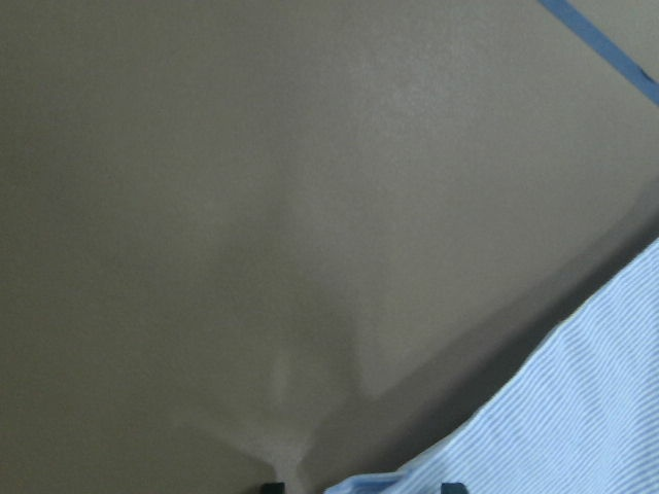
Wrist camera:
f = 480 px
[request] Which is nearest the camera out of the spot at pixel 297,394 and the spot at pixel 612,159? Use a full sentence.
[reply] Depth-wise, of the spot at pixel 297,394 and the spot at pixel 612,159, the nearer is the spot at pixel 297,394.
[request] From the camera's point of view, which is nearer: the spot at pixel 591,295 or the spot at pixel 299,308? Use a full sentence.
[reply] Of the spot at pixel 299,308 and the spot at pixel 591,295, the one nearer the lens is the spot at pixel 299,308.
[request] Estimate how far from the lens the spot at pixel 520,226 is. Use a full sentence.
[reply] From where the picture was taken, the spot at pixel 520,226 is about 19.0 cm away.
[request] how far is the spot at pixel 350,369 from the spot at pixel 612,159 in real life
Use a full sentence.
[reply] The real-world distance between the spot at pixel 612,159 and the spot at pixel 350,369 is approximately 15.3 cm.
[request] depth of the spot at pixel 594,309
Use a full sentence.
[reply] In this image, the depth of the spot at pixel 594,309 is roughly 19.3 cm.
